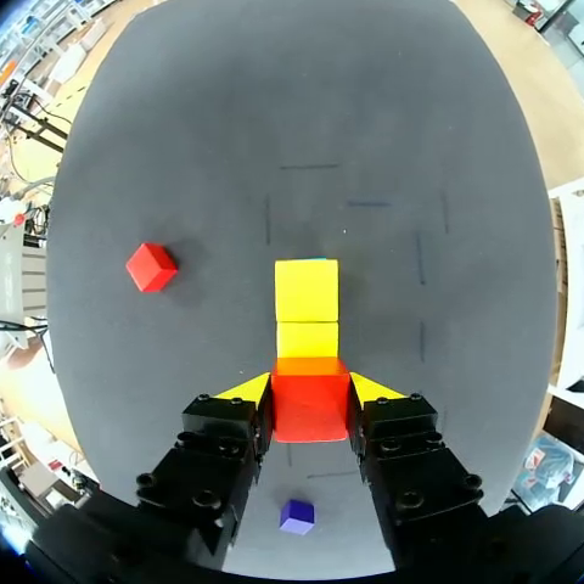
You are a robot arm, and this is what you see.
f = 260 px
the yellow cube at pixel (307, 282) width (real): 3.0 cm
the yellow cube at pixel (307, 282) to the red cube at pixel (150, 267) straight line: 14.2 cm
